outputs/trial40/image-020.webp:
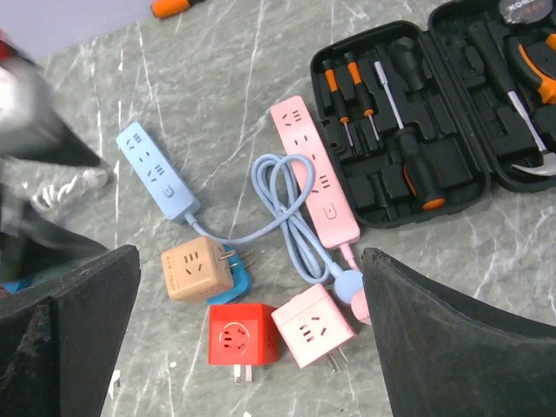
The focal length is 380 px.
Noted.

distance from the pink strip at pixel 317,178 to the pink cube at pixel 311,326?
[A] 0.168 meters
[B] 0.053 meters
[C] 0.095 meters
A
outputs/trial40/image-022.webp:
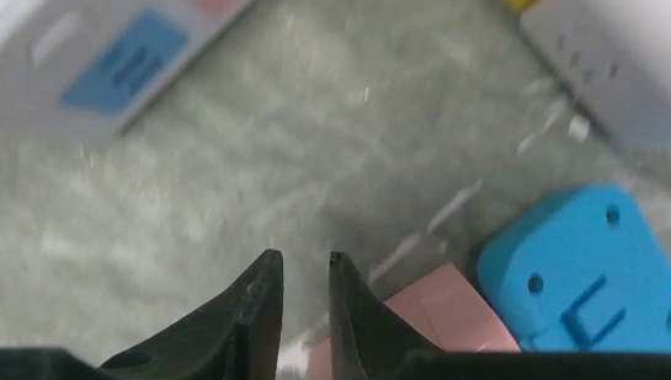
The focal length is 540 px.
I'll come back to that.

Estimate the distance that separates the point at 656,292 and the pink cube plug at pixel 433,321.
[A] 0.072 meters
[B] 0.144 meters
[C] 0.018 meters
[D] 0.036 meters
A
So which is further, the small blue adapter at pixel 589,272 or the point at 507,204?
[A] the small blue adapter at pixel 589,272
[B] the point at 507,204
B
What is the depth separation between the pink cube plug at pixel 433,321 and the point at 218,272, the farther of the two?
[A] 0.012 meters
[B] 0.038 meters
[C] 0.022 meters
B
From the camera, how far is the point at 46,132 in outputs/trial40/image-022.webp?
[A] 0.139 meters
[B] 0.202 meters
A
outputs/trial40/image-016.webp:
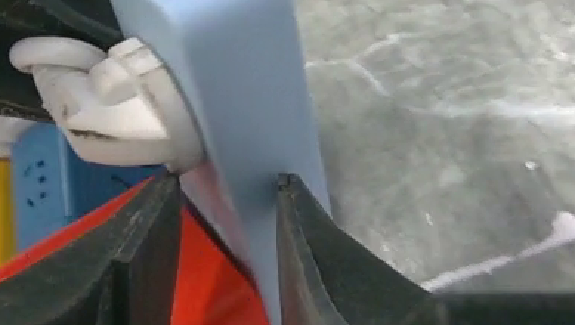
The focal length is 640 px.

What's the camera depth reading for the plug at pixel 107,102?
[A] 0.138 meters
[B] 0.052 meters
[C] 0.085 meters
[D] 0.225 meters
A
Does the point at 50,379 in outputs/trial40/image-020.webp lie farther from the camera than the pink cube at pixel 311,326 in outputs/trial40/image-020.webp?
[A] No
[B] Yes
A
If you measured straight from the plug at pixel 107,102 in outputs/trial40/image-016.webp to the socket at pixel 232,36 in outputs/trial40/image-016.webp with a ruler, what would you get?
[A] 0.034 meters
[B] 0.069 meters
A
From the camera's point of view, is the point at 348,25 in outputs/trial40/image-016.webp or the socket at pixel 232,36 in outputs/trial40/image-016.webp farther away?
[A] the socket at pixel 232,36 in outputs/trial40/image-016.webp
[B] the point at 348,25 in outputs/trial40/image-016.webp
B
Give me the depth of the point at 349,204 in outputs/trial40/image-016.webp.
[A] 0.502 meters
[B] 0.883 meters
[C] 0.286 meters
C
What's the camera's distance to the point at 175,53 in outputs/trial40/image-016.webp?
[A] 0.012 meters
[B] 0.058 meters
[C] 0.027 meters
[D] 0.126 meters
D
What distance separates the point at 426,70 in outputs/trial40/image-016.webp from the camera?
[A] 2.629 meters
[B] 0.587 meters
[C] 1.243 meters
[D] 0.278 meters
D
